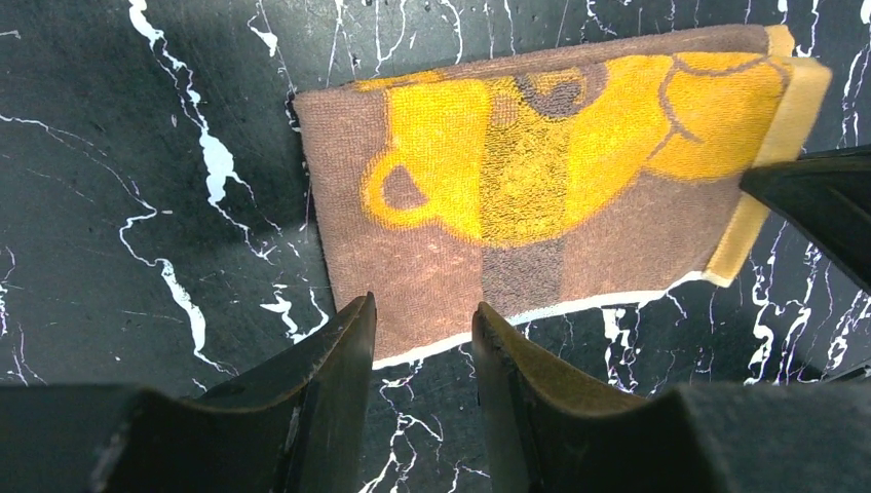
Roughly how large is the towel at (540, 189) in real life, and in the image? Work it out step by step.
Physical size ~ 23.6 cm
Edges: (321, 234), (806, 135)
Apparent size = sqrt((806 - 321)**2 + (234 - 135)**2) = 495 px
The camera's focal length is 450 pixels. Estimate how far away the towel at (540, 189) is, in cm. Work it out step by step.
Distance from the camera = focal length * physical size / apparent size = 450 * 23.6 / 495 = 21.5 cm
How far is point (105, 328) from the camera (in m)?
0.188
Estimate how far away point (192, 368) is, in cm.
20.8
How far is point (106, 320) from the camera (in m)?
0.187
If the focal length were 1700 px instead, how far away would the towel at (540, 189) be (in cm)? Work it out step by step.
Distance from the camera = focal length * physical size / apparent size = 1700 * 23.6 / 495 = 81.1 cm
